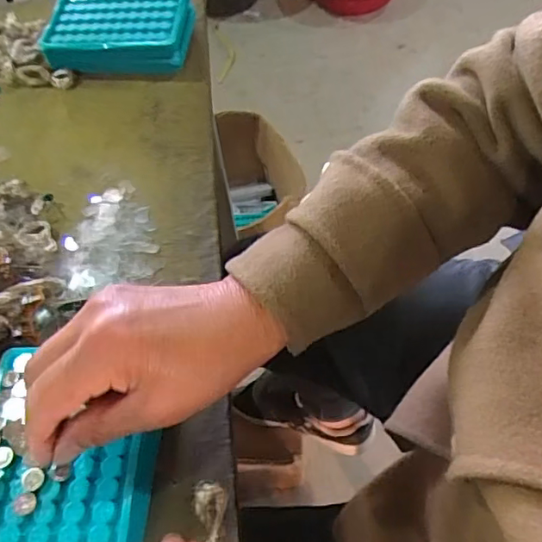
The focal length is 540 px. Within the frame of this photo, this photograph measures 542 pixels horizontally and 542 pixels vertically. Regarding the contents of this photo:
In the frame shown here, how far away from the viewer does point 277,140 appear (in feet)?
3.374

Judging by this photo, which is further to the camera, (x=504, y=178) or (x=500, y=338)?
(x=504, y=178)

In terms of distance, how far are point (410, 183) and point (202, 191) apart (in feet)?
0.656

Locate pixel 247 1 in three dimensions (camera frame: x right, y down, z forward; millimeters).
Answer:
(-74, -862, 1732)

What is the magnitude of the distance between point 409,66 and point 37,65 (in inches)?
54.28

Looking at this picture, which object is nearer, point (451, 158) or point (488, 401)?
point (488, 401)

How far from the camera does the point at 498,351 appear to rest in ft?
0.800

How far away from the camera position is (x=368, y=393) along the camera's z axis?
0.499 meters

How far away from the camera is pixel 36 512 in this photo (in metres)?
0.292

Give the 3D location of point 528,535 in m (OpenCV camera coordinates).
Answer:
(0.094, 0.096, 0.194)

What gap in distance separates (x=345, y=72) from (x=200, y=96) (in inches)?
47.59

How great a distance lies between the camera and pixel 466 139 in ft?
0.969

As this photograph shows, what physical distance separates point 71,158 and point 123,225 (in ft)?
0.298

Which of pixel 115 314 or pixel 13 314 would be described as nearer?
pixel 115 314

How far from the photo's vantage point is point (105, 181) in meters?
0.455

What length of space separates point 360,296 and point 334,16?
1.633 m

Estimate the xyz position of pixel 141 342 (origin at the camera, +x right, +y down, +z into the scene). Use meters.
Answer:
(-0.059, 0.033, 0.254)

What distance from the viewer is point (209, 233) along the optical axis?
0.422m

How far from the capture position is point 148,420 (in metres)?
0.266

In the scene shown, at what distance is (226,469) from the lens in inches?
12.93

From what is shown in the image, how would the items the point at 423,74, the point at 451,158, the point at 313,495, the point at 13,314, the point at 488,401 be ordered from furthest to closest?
the point at 423,74 > the point at 313,495 > the point at 13,314 > the point at 451,158 > the point at 488,401

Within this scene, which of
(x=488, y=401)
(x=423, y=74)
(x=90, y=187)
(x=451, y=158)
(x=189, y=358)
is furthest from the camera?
(x=423, y=74)

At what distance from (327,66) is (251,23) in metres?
0.297
